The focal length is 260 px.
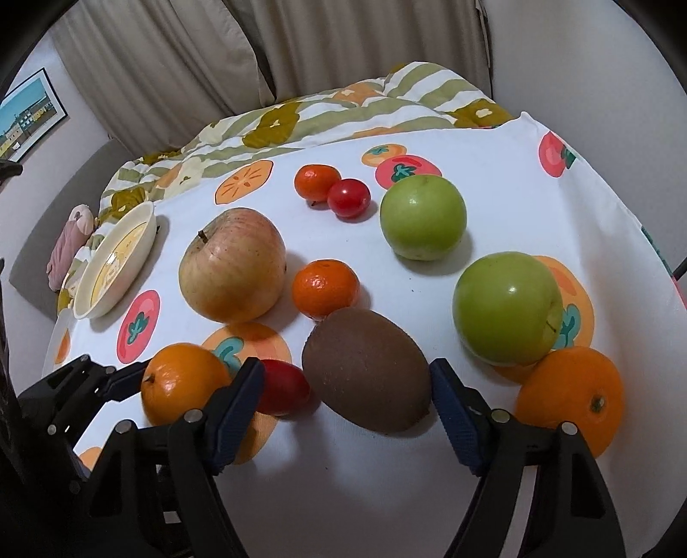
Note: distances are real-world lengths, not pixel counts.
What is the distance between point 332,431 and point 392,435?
3.1 cm

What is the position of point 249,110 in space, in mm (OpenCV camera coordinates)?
(-458, -888, 987)

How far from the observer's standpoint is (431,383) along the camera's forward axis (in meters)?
0.104

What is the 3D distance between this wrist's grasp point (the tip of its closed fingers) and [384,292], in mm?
53

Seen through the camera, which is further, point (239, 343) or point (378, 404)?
point (239, 343)

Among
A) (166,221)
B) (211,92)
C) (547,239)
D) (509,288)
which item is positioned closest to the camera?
(509,288)

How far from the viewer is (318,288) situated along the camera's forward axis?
0.442 feet

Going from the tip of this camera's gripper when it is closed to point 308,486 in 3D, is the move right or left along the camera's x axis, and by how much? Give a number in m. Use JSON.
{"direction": "left", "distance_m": 0.020}

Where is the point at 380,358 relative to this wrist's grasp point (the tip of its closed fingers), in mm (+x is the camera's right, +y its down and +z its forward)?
(13, -11, -29)

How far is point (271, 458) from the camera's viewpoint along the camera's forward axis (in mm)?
121

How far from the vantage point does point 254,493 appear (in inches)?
4.33

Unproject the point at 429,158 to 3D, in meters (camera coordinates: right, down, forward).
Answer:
(0.082, -0.130, 0.220)

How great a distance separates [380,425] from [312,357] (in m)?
0.041

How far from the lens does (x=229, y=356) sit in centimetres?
16.2

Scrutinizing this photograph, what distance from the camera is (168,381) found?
107 mm

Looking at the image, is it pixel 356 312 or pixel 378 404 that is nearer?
pixel 378 404

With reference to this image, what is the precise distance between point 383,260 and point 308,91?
126.7 centimetres

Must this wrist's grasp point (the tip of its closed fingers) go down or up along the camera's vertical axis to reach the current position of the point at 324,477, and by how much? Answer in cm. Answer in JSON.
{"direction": "down", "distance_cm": 5.7}

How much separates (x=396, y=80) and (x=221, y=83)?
805 millimetres

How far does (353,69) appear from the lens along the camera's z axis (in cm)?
89.9

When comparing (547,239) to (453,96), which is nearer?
(547,239)

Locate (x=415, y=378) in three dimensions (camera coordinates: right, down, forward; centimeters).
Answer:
(2.9, 3.4, 9.9)

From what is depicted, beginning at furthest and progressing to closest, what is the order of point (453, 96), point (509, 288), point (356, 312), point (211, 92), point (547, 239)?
point (211, 92)
point (453, 96)
point (547, 239)
point (356, 312)
point (509, 288)

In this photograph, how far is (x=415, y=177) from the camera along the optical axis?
136 millimetres

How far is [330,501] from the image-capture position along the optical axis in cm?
10.2

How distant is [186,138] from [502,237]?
1.708 m

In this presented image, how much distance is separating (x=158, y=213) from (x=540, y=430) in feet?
1.594
